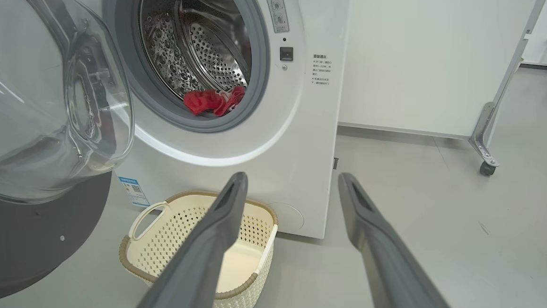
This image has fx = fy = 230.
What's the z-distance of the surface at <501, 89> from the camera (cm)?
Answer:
I'd say 84.4 cm.
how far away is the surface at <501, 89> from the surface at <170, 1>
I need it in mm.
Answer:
I get 1208 mm.
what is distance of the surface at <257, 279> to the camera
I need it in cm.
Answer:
Approximately 41.1 cm.
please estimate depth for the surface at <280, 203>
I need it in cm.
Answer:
It's 56.8 cm away.
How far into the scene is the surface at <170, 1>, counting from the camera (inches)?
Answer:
Somewhere near 28.8 in.
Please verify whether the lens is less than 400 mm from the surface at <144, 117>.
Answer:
No
